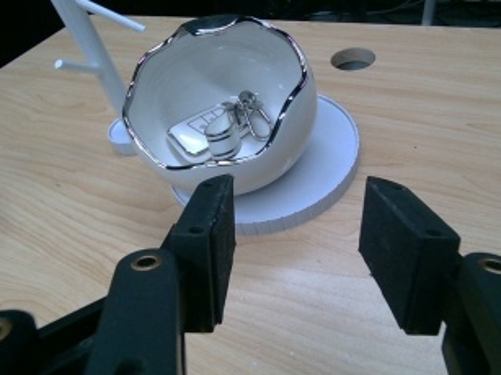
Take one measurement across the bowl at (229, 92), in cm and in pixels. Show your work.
Actual size ≈ 13.5 cm
Edge pixels: (124, 105), (315, 105)
Size in pixels = 315 - 124 = 191 px
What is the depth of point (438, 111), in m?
0.319
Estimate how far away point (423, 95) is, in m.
0.338
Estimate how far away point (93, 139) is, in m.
0.388
